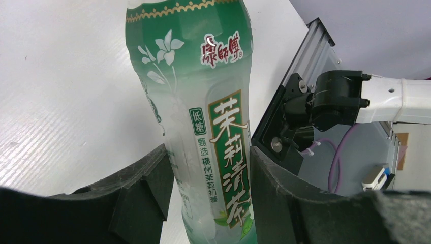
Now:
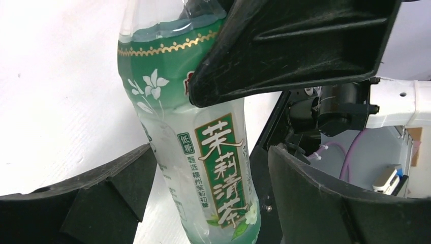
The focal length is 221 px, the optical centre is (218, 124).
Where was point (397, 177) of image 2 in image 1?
[385, 175]
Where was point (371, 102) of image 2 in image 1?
[362, 97]
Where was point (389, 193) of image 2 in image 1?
[377, 189]
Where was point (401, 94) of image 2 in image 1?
[389, 90]
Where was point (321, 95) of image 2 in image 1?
[316, 89]
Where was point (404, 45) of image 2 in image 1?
[392, 49]
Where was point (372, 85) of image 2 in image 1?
[363, 81]
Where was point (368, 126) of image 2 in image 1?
[358, 121]
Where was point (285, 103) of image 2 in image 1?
[280, 99]
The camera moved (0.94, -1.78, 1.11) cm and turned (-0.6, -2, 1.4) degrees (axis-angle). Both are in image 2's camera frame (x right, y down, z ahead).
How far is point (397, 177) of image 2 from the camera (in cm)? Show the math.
Match in image 1: (385, 175)
Lens distortion: small
With the camera's turn undone = (385, 175) rotated by (0.6, 2, -1.4) degrees = (398, 170)
Shift in y = 170 - 177 = -7 px, too small to triangulate
Estimated depth ≈ 60.4 cm
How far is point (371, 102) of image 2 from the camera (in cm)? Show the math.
Match in image 1: (362, 97)
Lens distortion: small
With the camera's turn undone = (362, 97) rotated by (0.6, 2, -1.4) degrees = (373, 90)
Shift in y = 90 - 102 = -12 px
Pixels from centre = 90 - 124 = -34 px
Depth = (focal length × move down - pixels from centre × move ahead) / shift = (221 × (-1.78) - (-34) × 1.11) / (-12) = (-393.38 - (-37.74)) / (-12) = -355.64 / (-12) = 29.6 cm
